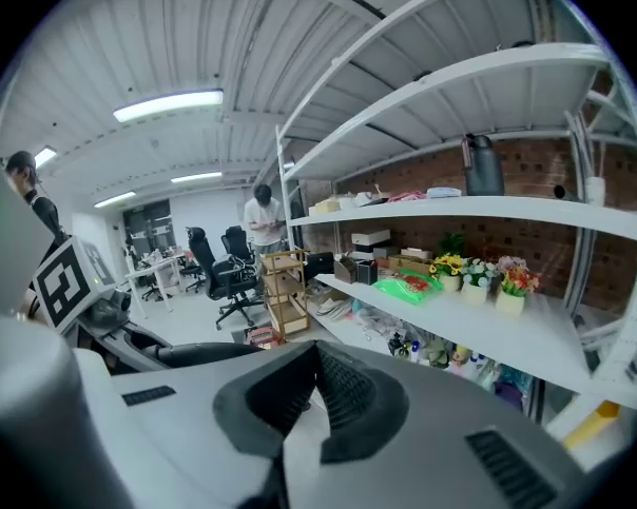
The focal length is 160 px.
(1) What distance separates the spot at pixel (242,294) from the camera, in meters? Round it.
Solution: The spot at pixel (242,294) sits about 1.75 m away.
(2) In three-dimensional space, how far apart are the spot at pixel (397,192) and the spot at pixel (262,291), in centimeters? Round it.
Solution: I get 208 cm.
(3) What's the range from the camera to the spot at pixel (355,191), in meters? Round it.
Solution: Somewhere near 1.55 m.
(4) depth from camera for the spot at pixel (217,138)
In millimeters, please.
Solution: Roughly 2423 mm.
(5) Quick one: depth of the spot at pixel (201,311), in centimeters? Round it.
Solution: Roughly 194 cm.
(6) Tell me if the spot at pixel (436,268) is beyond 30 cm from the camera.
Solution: Yes
